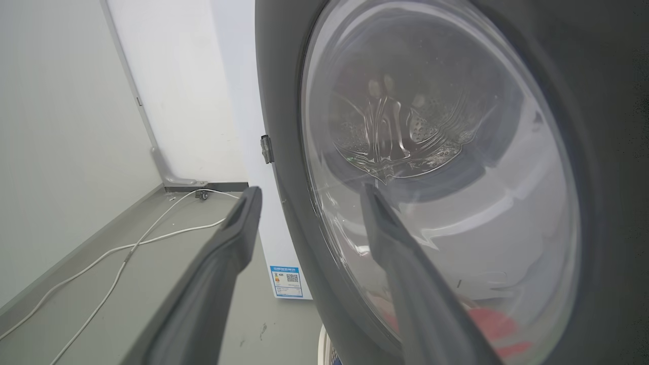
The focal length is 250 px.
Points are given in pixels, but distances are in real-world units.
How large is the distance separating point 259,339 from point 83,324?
0.51m

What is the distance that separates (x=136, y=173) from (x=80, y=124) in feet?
0.95

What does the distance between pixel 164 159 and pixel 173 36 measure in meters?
0.56

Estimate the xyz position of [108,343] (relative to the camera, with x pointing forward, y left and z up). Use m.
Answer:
(0.588, 0.538, -0.423)

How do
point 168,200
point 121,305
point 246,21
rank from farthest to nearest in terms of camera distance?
point 168,200 > point 121,305 > point 246,21

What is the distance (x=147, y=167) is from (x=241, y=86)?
983 mm

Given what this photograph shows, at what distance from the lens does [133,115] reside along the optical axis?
1030 mm

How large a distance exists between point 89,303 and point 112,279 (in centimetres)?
9.1

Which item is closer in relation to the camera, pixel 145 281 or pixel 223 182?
pixel 145 281

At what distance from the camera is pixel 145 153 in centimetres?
109.7

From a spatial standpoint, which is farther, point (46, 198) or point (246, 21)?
point (46, 198)

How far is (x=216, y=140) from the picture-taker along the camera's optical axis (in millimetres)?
1105

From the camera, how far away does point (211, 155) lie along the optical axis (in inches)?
45.09

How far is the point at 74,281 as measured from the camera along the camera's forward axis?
77.3 cm

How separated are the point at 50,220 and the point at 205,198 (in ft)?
1.75

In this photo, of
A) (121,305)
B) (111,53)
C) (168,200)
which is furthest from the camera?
(168,200)

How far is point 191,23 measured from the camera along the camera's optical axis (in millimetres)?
887

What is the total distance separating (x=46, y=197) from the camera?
2.359 ft

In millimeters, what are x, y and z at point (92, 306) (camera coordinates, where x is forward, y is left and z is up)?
(683, 668, -381)

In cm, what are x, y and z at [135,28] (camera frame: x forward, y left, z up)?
(91.1, 71.6, 56.5)

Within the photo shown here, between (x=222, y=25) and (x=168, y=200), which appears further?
(x=168, y=200)

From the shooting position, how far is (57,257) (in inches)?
29.26

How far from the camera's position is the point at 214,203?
3.735 feet
